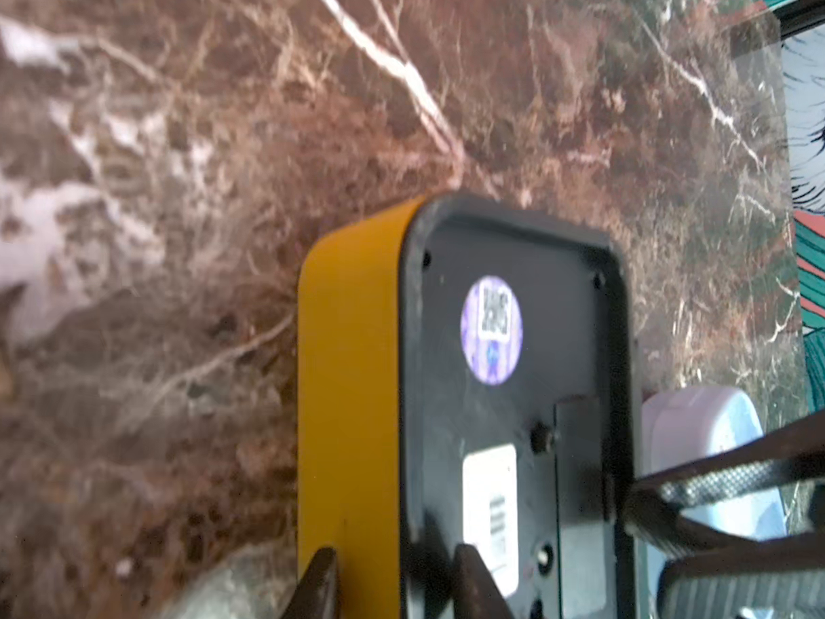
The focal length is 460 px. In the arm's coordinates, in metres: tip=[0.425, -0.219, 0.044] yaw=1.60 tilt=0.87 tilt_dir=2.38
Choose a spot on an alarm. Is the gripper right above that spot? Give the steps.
Alarm: pixel (513, 369)
Going straight down, the gripper lands at: (392, 570)
Error right in the picture ≈ 0.031 m
Error up in the picture ≈ 0.039 m
Picture right, in the arm's axes = (cos(yaw), sin(yaw)) = (cos(1.60), sin(1.60)) = (-0.029, 1.000)
Picture up, in the arm's axes = (-sin(yaw), cos(yaw)) = (-1.000, -0.029)
Move = error right · picture right + error up · picture up = 0.031 · (-0.029, 1.000) + 0.039 · (-1.000, -0.029) = (-0.040, 0.030) m
Target = tip + move = (0.425, -0.219) + (-0.040, 0.030) = (0.385, -0.189) m
Distance to move = √((-0.040)² + 0.030²) = 0.050 m
Lined up (within 0.02 m)? 0.050 ≥ 0.02, so no
